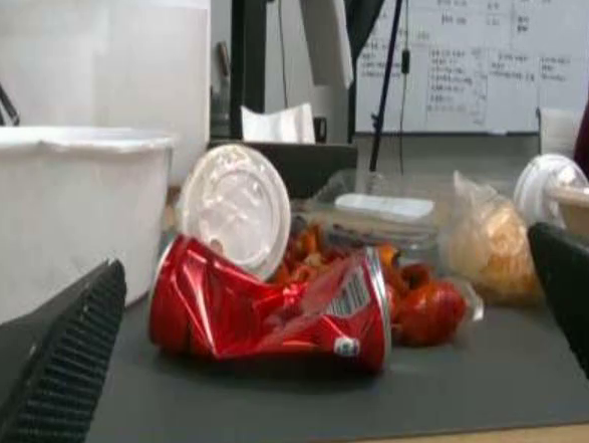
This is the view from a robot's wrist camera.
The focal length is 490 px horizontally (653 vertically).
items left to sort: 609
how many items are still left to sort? there are 609 items left to sort.
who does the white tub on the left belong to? i can't tell who owns it from a photo.
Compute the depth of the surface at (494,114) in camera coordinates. 2809 millimetres
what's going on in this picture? a gripper is facing a dark surface with a dented metal drink container, plastic lids, a white tub and some bagged items, with a whiteboard in the background.
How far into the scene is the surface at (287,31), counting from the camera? 2620 millimetres
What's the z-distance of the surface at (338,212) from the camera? 605 millimetres
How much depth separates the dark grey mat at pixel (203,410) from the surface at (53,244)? 48 millimetres
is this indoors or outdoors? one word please indoors
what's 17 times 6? it's 102
